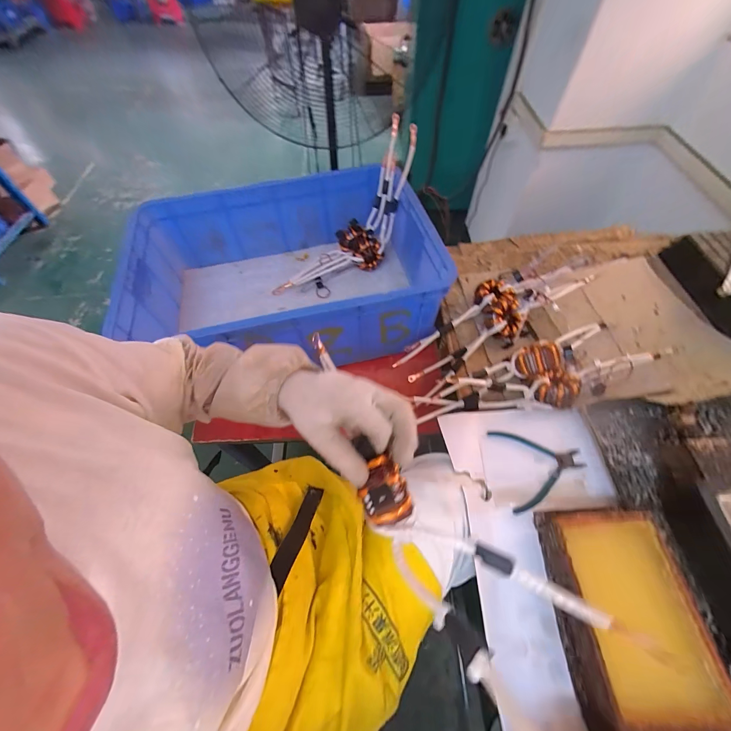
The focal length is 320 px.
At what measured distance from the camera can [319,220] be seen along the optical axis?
2.702 ft

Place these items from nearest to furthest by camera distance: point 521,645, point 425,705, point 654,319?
point 521,645, point 654,319, point 425,705

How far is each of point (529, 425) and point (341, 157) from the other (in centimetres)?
142.4

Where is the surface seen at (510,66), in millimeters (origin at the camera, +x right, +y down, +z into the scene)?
(541, -1112, 1186)

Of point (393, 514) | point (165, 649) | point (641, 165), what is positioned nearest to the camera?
point (165, 649)

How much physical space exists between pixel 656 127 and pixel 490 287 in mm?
954

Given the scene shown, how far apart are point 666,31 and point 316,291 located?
1.166m

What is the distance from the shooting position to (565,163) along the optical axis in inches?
45.15

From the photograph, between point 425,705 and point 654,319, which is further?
point 425,705

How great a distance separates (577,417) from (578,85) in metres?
1.062

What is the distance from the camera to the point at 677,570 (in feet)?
1.266

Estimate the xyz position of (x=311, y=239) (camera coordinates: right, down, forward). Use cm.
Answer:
(-14.8, -34.1, 86.5)

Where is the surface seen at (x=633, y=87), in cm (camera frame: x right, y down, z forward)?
(81.0, -84.1, 96.4)

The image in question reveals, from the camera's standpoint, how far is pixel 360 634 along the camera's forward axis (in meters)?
0.353

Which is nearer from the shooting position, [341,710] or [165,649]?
[165,649]

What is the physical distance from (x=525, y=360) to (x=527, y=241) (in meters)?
0.409

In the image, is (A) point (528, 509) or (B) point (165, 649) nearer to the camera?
(B) point (165, 649)

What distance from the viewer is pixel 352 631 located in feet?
1.161

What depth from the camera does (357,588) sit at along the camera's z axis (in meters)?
0.380

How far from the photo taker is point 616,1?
80.1cm

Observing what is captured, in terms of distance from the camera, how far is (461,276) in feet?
2.545

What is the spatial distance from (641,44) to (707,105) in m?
0.278

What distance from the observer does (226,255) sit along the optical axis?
0.861 metres
